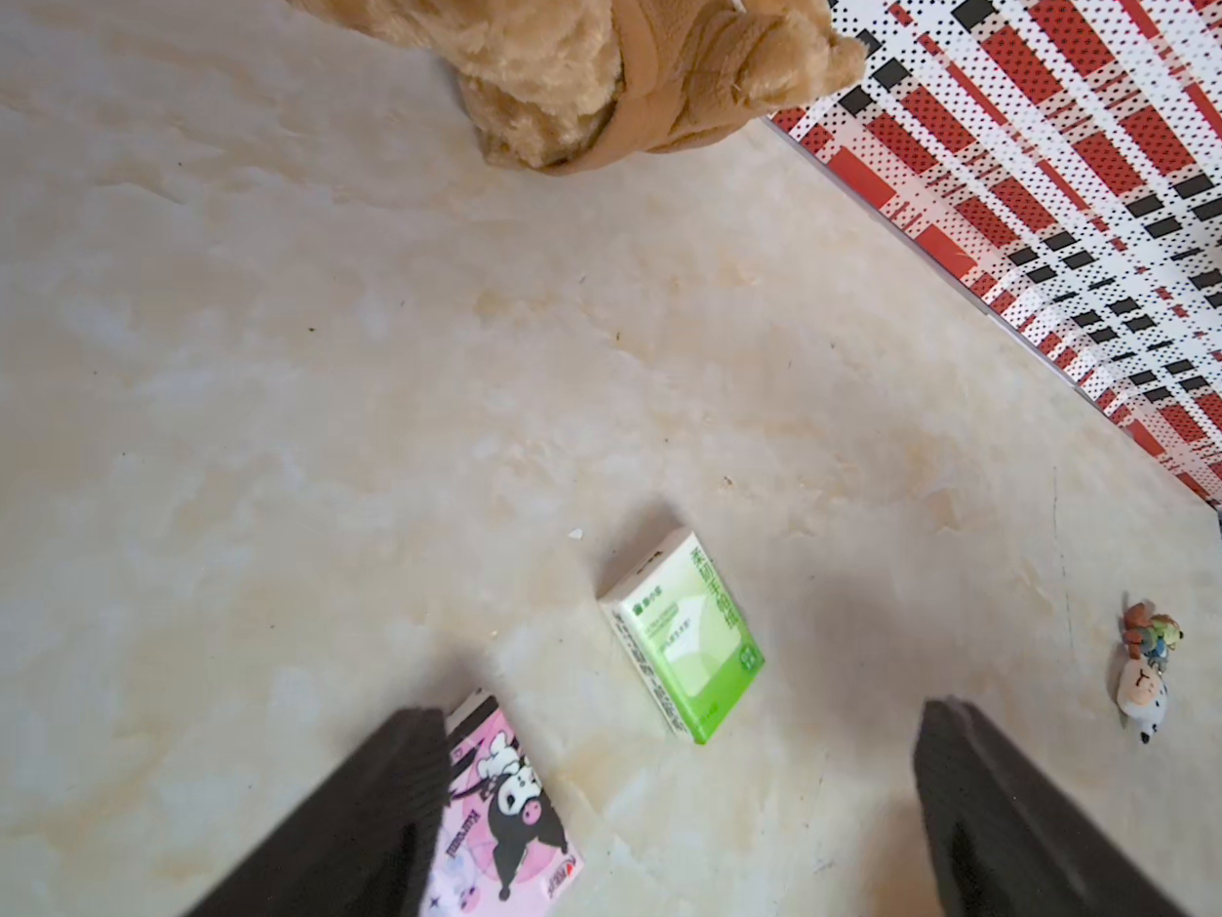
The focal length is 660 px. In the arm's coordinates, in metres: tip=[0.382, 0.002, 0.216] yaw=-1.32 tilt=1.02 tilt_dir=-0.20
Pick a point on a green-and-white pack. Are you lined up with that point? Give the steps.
Green-and-white pack: at (674, 611)
Spot straight below the gripper: (367, 696)
Offset right in the image ≈ 0.120 m
Offset up in the image ≈ 0.031 m
Image right, in the arm's axes = (cos(yaw), sin(yaw)) = (cos(-1.32), sin(-1.32)) = (0.248, -0.969)
Image up, in the arm's axes = (-sin(yaw), cos(yaw)) = (0.969, 0.248)
Move = offset right × image right + offset up × image up = 0.120 × (0.248, -0.969) + 0.031 × (0.969, 0.248) = (0.060, -0.109) m
Target = tip + move = (0.382, 0.002) + (0.060, -0.109) = (0.442, -0.107) m
Distance to move = √(0.060² + (-0.109)²) = 0.124 m
Lined up (within 0.02 m)? 0.124 ≥ 0.02, so no
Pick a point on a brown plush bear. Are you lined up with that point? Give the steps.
Brown plush bear: at (615, 46)
Spot straight below the gripper: (367, 696)
Offset right in the image ≈ 0.036 m
Offset up in the image ≈ 0.232 m
Image right, in the arm's axes = (cos(yaw), sin(yaw)) = (cos(-1.32), sin(-1.32)) = (0.248, -0.969)
Image up, in the arm's axes = (-sin(yaw), cos(yaw)) = (0.969, 0.248)
Move = offset right × image right + offset up × image up = 0.036 × (0.248, -0.969) + 0.232 × (0.969, 0.248) = (0.234, 0.023) m
Target = tip + move = (0.382, 0.002) + (0.234, 0.023) = (0.616, 0.025) m
Distance to move = √(0.234² + 0.023²) = 0.235 m
Lined up (within 0.02 m)? 0.235 ≥ 0.02, so no
